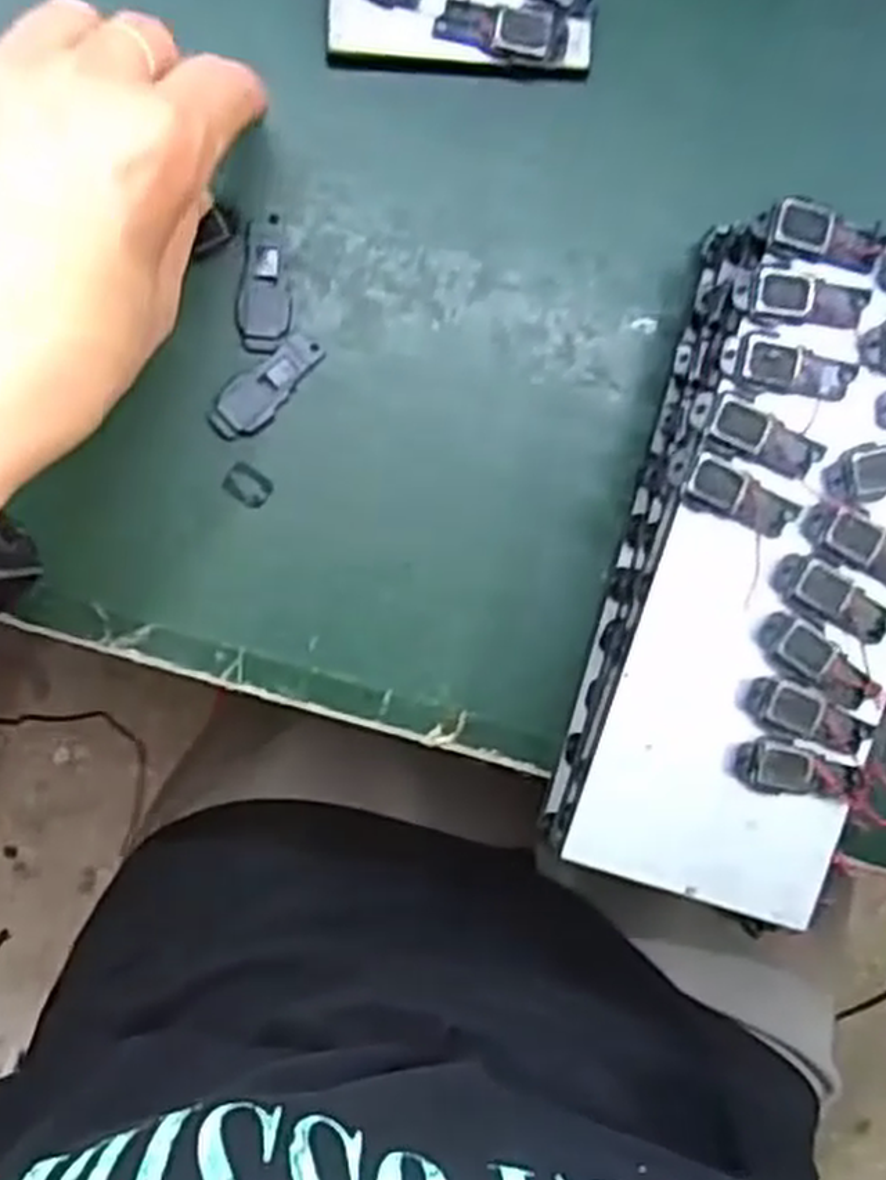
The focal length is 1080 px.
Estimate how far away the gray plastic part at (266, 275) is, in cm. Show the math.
Opposite edges: (267, 217), (267, 353)
Actual span ≈ 4.2 cm
Span in pixels = 353 − 217 = 136 px
Distance from the camera = focal length × actual span ÷ span in pixels = 1080 × 4.2 ÷ 136 = 33.4 cm
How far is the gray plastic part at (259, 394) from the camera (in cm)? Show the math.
Opposite edges: (219, 435), (313, 340)
Actual span ≈ 4.2 cm
Span in pixels = √((313 − 219)² + (435 − 340)²) = 134 px
Distance from the camera = focal length × actual span ÷ span in pixels = 1080 × 4.2 ÷ 134 = 33.9 cm
